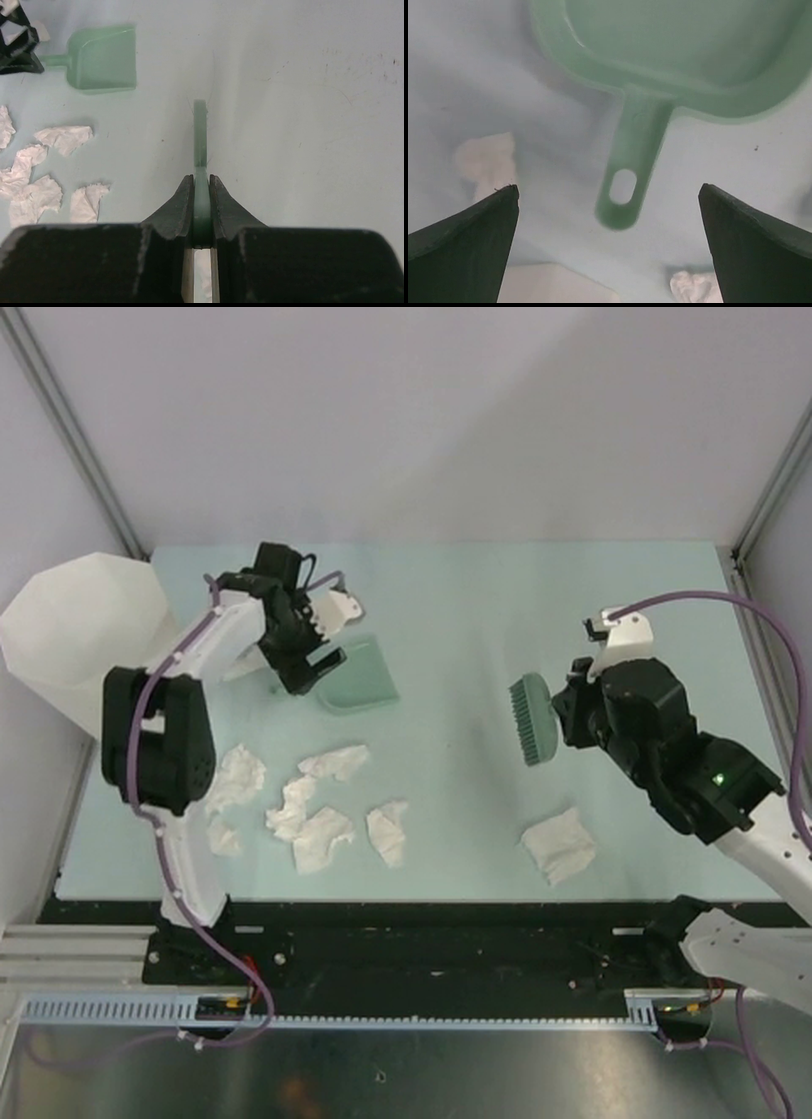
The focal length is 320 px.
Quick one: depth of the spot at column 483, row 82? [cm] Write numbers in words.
twenty-one centimetres

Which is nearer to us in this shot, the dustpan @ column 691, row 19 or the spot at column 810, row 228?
the dustpan @ column 691, row 19

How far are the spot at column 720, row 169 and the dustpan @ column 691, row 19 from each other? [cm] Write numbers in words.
ten centimetres

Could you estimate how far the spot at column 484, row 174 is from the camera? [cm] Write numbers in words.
twenty-five centimetres

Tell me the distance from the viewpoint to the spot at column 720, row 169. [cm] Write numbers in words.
twenty centimetres

